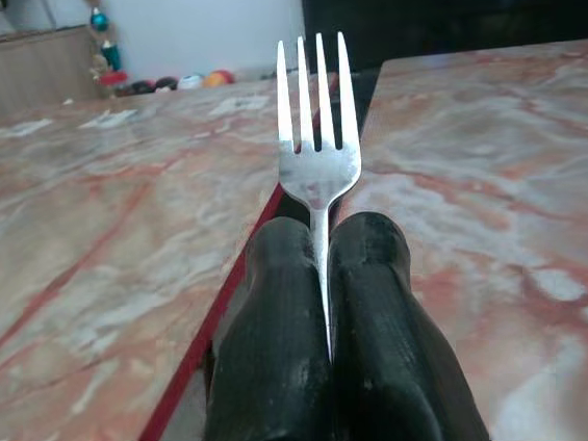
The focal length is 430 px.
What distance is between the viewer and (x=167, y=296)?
0.30 meters

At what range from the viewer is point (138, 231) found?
0.39 m

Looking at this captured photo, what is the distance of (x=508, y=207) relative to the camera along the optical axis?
33.0 centimetres

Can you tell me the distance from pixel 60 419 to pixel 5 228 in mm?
300

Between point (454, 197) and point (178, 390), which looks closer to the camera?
point (178, 390)

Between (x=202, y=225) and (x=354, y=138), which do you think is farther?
(x=202, y=225)

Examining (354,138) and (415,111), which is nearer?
(354,138)

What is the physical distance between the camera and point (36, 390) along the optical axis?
23.6 cm

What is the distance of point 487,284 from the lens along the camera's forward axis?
0.26 meters

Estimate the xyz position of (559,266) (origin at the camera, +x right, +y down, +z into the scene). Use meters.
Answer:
(0.164, 0.029, 0.263)

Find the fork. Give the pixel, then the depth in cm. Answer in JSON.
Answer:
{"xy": [320, 174], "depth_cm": 12.2}

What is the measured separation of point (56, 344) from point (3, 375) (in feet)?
0.10

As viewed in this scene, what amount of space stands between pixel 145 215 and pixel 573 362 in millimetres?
361

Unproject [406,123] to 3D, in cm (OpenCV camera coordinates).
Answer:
(14.2, -12.4, 54.3)

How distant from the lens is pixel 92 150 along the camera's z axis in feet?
2.14

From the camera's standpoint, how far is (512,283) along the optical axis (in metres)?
0.26

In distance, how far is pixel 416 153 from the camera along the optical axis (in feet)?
1.47

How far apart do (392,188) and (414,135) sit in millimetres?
143
